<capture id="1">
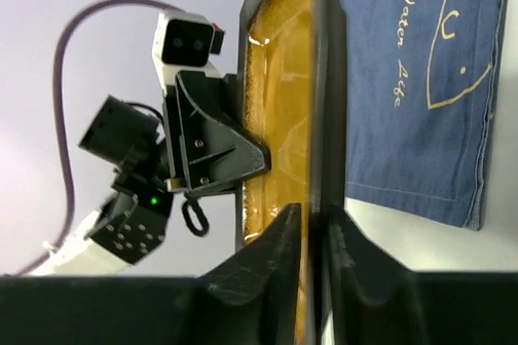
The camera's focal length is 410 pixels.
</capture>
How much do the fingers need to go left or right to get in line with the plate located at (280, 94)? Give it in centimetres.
I'd say 2.1 centimetres left.
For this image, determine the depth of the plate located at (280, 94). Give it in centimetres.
The depth is 24.7 centimetres.
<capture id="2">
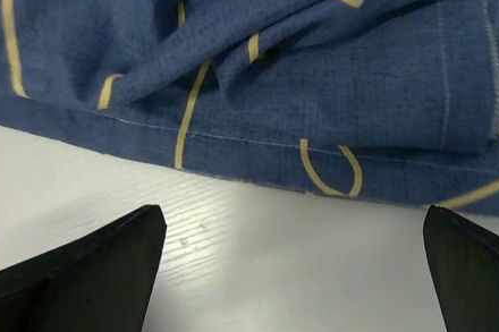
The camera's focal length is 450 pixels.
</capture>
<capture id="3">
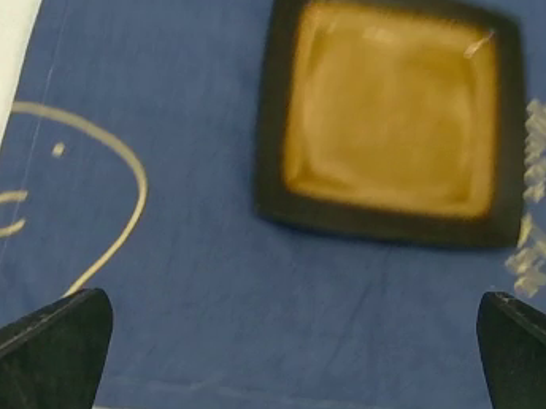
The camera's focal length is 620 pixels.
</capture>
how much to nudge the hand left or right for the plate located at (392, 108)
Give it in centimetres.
Around 6.0 centimetres right.
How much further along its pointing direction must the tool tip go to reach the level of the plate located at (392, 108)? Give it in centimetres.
Around 28.3 centimetres to go.
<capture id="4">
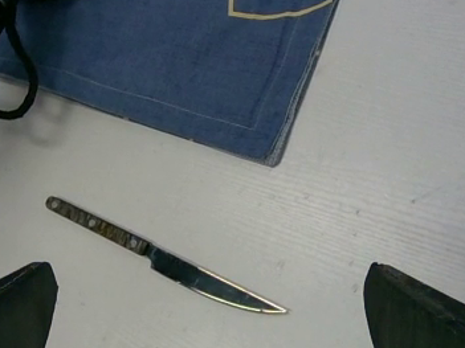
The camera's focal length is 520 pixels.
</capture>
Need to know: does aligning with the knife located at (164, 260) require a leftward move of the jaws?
Yes.
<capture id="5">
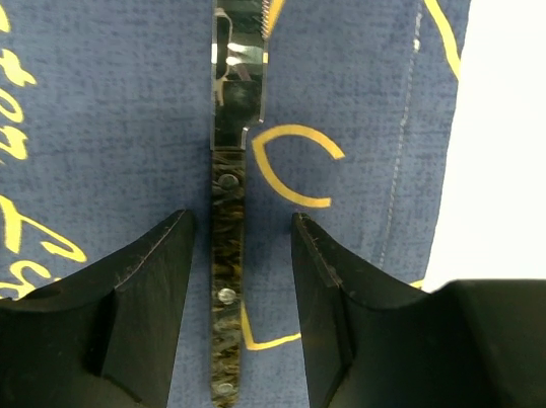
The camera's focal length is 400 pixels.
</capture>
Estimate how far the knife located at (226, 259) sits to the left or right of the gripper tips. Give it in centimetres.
0.6 centimetres left, approximately.
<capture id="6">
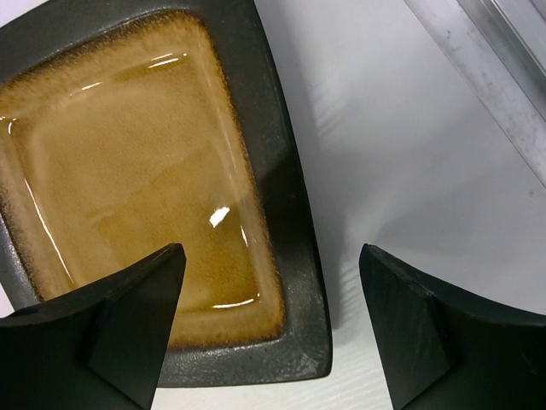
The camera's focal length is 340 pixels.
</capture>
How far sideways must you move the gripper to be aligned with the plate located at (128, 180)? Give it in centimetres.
It's 7.6 centimetres left.
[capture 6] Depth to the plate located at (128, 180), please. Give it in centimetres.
That's 17.9 centimetres.
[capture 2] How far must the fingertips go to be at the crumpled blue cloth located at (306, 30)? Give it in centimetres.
My estimate: 8.0 centimetres.
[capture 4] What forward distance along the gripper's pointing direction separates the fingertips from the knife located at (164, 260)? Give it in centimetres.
14.4 centimetres from the fingertips.
